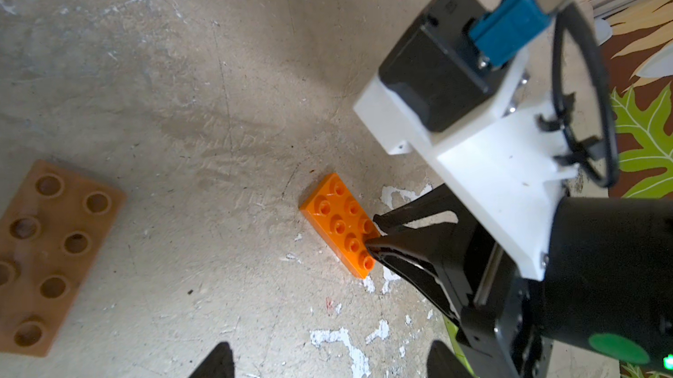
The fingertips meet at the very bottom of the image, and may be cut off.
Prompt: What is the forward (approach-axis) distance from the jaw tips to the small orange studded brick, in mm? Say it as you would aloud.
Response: one hundred one millimetres

